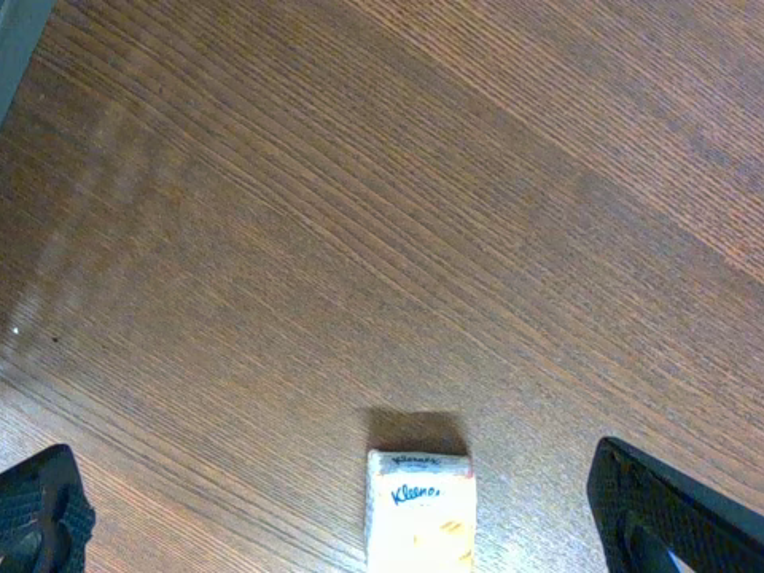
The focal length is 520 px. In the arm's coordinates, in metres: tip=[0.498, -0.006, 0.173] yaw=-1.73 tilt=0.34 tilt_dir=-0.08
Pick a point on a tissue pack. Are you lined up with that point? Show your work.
Tissue pack: at (420, 508)
Spot straight below the gripper: (346, 309)
Gap right in the image ≈ 0.039 m
Gap up in the image ≈ -0.097 m
Image right, in the arm's axes = (cos(yaw), sin(yaw)) = (cos(-1.73), sin(-1.73)) = (-0.159, -0.987)
Image up, in the arm's axes = (-sin(yaw), cos(yaw)) = (0.987, -0.159)
Move = gap right × image right + gap up × image up = 0.039 × (-0.159, -0.987) + (-0.097) × (0.987, -0.159) = (-0.102, -0.023) m
Goal = tip + move = (0.498, -0.006) + (-0.102, -0.023) = (0.396, -0.029) m
Distance to move = √((-0.102)² + (-0.023)²) = 0.105 m
Lined up (within 0.02 m)? 0.105 ≥ 0.02, so no
